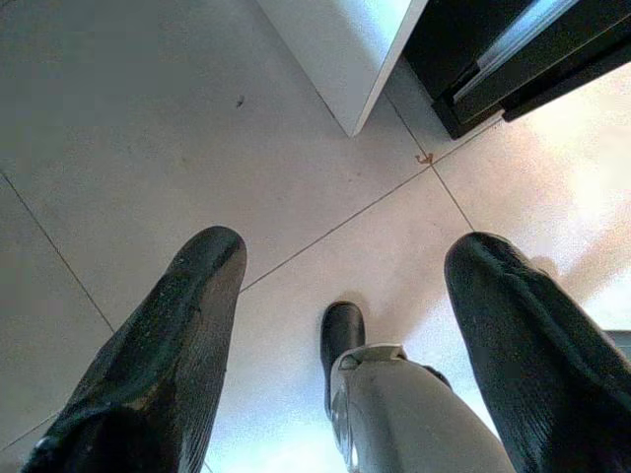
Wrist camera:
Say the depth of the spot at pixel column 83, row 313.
0.61 meters
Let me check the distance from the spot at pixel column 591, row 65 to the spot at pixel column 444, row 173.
0.25 meters
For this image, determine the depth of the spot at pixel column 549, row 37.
0.35 meters
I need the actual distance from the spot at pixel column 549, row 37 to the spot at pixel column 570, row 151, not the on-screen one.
0.35 meters
